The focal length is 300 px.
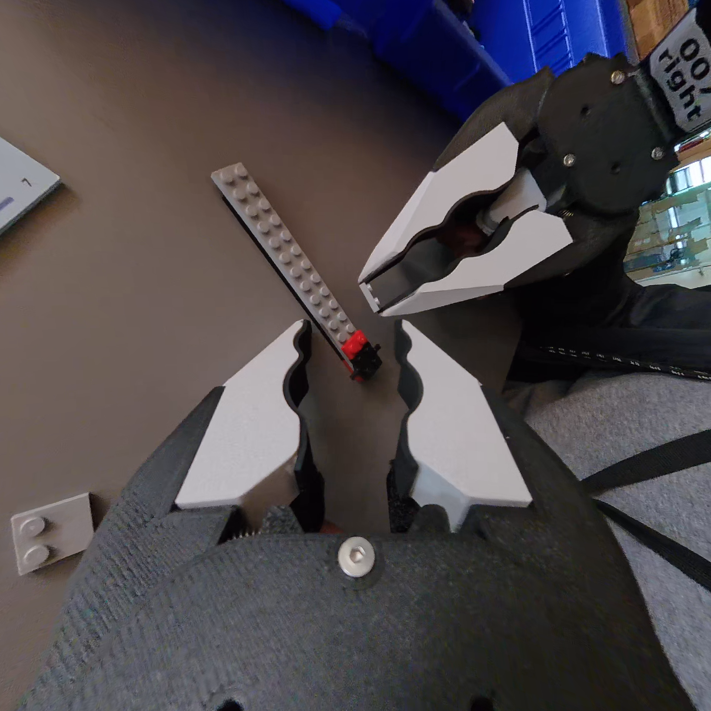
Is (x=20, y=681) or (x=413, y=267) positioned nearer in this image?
(x=20, y=681)

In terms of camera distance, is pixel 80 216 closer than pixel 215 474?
No

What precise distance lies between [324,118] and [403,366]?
0.169 meters

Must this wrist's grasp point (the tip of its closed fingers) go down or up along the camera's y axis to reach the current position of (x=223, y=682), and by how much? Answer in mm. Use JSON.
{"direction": "down", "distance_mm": 58}

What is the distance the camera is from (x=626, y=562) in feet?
0.177

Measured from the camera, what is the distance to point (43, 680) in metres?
0.041

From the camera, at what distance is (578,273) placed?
27.1 cm

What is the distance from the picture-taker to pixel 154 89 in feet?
0.401

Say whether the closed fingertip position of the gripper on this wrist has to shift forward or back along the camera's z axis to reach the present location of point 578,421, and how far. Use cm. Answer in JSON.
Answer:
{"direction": "forward", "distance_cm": 8.8}

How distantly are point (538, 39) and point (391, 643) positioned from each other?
0.465 m

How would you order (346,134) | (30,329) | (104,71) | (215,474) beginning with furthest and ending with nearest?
(346,134)
(104,71)
(30,329)
(215,474)

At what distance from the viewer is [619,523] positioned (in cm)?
18.4

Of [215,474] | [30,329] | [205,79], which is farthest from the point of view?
[205,79]

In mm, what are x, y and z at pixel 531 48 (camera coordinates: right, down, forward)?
(175, -305, 296)

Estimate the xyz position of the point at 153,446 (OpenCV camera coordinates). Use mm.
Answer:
(-73, 33, 108)

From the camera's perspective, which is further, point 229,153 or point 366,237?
point 366,237

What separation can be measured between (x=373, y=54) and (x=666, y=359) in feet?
1.080

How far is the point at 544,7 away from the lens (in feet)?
0.939

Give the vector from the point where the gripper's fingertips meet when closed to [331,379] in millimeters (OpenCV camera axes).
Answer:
(-13, 29, 8)

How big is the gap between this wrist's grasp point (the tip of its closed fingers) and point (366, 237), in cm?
7.1

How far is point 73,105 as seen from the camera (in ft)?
0.344

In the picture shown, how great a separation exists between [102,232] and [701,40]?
0.233m

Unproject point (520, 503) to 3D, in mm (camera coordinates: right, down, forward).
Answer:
(34, 31, 62)

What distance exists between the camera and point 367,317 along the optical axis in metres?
0.184

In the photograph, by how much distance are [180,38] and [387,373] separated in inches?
7.42

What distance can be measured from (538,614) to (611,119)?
202mm

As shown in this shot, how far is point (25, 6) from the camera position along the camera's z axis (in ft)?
0.328
